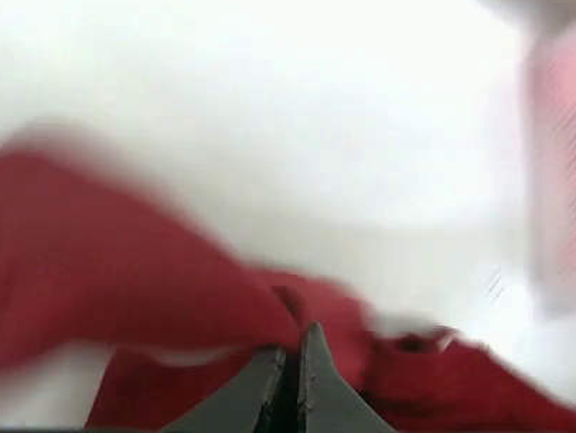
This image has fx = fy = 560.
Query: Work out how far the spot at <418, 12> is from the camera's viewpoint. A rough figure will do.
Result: About 52 cm.
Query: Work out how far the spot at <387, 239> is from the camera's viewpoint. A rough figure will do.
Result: About 50 cm.
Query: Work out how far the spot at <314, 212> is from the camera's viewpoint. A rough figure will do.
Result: About 45 cm.
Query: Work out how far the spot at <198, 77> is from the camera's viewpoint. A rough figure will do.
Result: About 39 cm.
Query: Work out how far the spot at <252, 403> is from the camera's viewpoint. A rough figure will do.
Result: About 9 cm.
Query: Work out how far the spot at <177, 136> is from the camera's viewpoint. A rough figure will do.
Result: About 38 cm.
